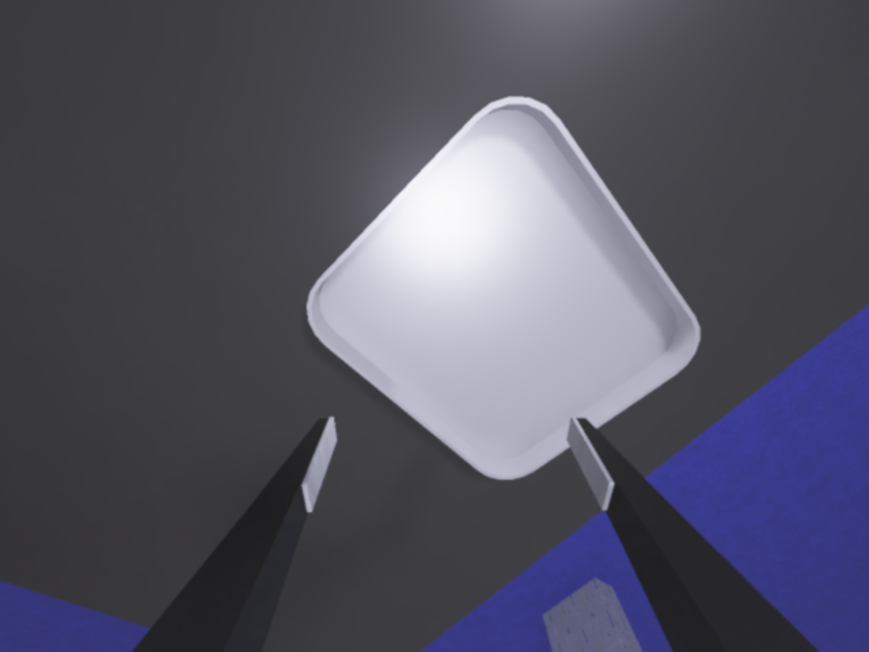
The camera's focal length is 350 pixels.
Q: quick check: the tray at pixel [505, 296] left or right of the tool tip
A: Right.
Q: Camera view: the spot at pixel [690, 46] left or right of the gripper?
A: Right.
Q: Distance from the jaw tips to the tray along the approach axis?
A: Approximately 0.134 meters.
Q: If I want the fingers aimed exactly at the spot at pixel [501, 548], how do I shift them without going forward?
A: Right 0.069 meters / down 0.283 meters.
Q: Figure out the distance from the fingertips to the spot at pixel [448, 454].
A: Approximately 0.197 meters.
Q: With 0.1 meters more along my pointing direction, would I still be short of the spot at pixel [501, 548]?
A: Yes.
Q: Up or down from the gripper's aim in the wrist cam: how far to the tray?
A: Up 0.018 meters.
